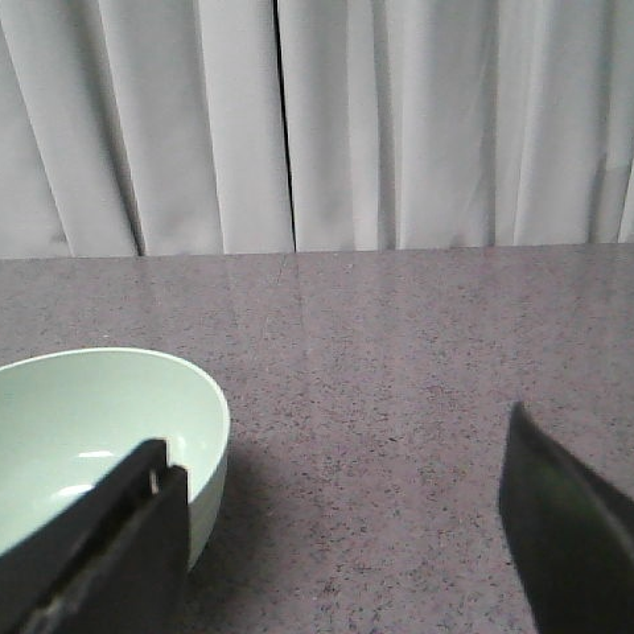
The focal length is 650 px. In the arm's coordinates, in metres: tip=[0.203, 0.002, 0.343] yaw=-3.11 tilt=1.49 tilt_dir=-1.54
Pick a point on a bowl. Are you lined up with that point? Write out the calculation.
Bowl: pixel (28, 436)
Where the gripper would land if lowered vertically: below the picture
Offset right in the picture ≈ -0.214 m
Offset up in the picture ≈ 0.257 m
Picture right, in the arm's axes = (cos(yaw), sin(yaw)) = (cos(-3.11), sin(-3.11)) = (-1.000, -0.032)
Picture up, in the arm's axes = (-sin(yaw), cos(yaw)) = (0.032, -1.000)
Move = offset right * picture right + offset up * picture up = -0.214 * (-1.000, -0.032) + 0.257 * (0.032, -1.000) = (0.222, -0.250) m
Goal = tip + move = (0.203, 0.002) + (0.222, -0.250) = (0.425, -0.248) m
Length of the move = sqrt(0.222^2 + (-0.250)^2) = 0.334 m
Lined up (within 0.02 m)? 0.334 >= 0.02, so no
